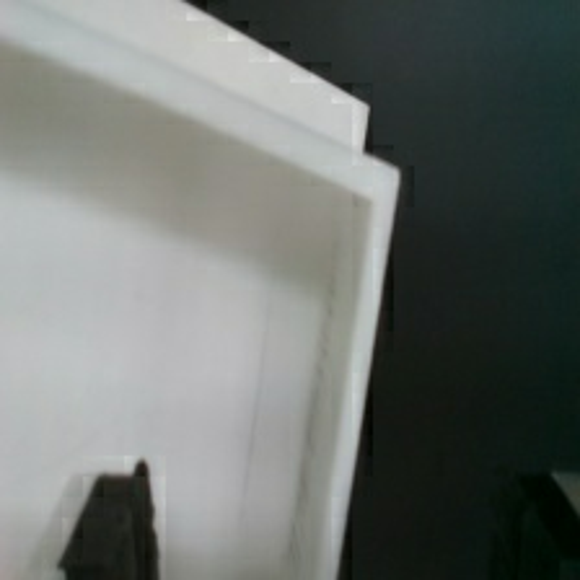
> Estimate the distance between the camera and point (501, 345). A rough figure will do.
Around 22cm.
> what depth is point (477, 117) at
A rough figure will do.
Around 21cm.
> Is point (213, 532) more remote from the camera than point (498, 177)? Return a boolean.
False
> How far does the camera sit from point (381, 133)? A rough figure will do.
Around 20cm.
